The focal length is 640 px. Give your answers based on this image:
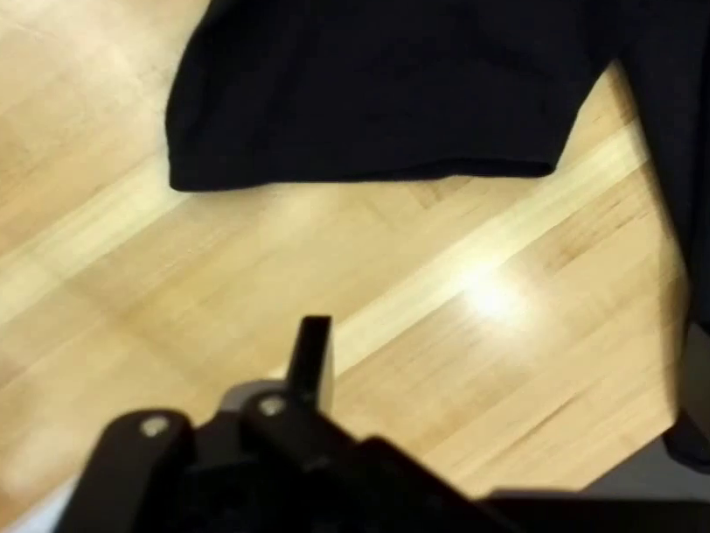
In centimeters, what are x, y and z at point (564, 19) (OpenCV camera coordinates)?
(10.6, -12.5, 32.1)

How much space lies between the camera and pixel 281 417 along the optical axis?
11.0 cm

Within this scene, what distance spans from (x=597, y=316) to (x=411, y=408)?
0.13 metres

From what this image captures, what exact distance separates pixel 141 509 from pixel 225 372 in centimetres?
27.6

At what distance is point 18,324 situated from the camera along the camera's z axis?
0.33m

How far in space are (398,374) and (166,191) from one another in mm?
164

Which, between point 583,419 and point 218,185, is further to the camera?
point 583,419

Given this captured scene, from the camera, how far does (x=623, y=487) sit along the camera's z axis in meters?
0.43

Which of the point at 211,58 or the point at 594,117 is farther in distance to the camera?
the point at 594,117

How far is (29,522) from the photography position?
1.193 ft

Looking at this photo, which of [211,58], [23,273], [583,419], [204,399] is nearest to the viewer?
[211,58]

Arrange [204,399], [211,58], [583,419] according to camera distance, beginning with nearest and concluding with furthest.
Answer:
1. [211,58]
2. [204,399]
3. [583,419]

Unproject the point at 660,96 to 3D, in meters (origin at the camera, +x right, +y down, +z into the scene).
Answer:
(0.167, -0.093, 0.342)

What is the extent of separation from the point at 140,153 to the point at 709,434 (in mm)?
274

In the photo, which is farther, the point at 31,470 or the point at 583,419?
the point at 583,419

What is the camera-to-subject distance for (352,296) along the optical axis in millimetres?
359

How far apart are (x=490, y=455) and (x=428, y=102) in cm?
22.5

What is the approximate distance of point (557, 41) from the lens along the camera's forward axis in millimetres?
323

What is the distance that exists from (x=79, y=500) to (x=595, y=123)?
336 mm

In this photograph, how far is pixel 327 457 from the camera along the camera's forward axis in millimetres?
93

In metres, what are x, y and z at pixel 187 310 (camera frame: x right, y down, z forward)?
(-0.088, 0.023, 0.346)

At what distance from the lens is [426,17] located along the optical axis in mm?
314

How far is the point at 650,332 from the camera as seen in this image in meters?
0.40
